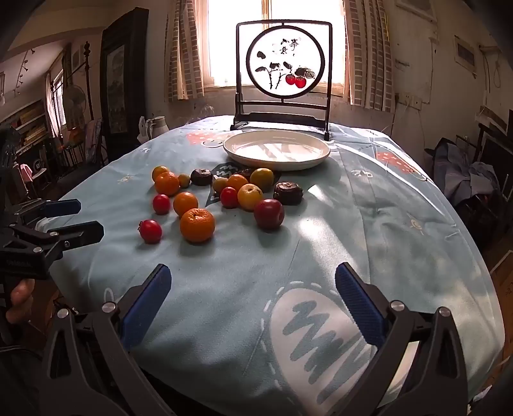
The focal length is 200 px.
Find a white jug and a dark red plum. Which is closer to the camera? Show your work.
White jug: pixel (157, 125), depth ≈ 108.5 cm
Dark red plum: pixel (269, 213), depth ≈ 24.3 cm
Depths: 24.3 < 108.5
Closer to the camera: dark red plum
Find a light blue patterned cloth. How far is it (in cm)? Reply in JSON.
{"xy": [368, 224], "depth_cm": 24.8}
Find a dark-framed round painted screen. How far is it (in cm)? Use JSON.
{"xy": [285, 60], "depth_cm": 55.9}
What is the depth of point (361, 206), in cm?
28.5
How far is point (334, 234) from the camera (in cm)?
23.5
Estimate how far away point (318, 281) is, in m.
0.176
